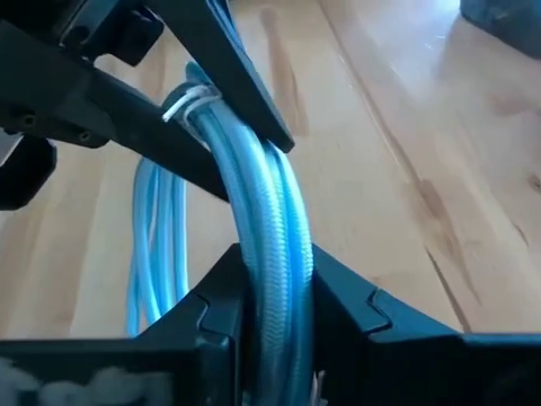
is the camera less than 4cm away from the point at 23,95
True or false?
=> false
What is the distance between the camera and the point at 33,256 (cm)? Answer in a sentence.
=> It's 24.7cm away.
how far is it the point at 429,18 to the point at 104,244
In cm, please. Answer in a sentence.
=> The distance is about 37.8cm.
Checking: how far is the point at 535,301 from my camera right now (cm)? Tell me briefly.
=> Depth: 19.9cm.
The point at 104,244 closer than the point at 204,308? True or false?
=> false
